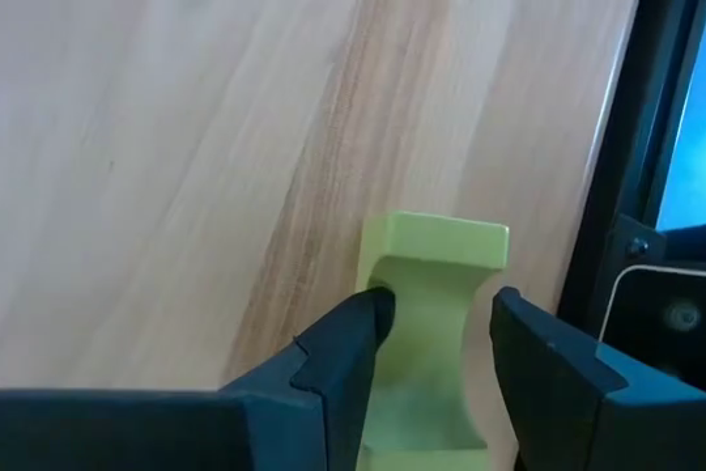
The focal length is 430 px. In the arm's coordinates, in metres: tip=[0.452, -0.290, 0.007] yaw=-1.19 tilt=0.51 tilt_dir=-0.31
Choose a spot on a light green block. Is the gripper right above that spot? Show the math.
Light green block: pixel (430, 321)
Where the gripper would land: (427, 314)
Offset right in the image ≈ -0.003 m
Offset up in the image ≈ -0.001 m
Image right, in the arm's axes = (cos(yaw), sin(yaw)) = (cos(-1.19), sin(-1.19)) = (0.372, -0.928)
Image up, in the arm's axes = (-sin(yaw), cos(yaw)) = (0.928, 0.372)
Move = offset right · image right + offset up · image up = -0.003 · (0.372, -0.928) + (-0.001) · (0.928, 0.372) = (-0.002, 0.002) m
New position = tip + move = (0.452, -0.290) + (-0.002, 0.002) = (0.450, -0.288) m
Length of the move = √((-0.002)² + 0.002²) = 0.003 m
Lined up (within 0.02 m)? 0.003 < 0.02, so yes
